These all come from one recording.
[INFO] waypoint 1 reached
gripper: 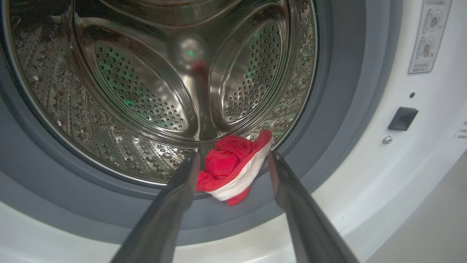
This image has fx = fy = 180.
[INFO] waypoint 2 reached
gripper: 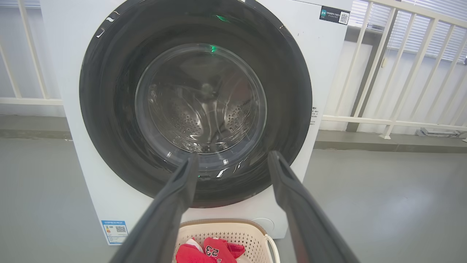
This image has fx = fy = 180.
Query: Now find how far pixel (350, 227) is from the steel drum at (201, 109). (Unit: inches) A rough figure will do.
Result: 31
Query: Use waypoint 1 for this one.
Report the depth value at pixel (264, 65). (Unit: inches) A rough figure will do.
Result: 18
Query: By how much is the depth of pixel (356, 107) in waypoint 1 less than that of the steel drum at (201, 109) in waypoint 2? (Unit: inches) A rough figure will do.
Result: 13
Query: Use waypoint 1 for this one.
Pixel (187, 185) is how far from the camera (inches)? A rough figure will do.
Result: 3
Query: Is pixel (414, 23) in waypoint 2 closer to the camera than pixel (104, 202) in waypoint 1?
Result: no
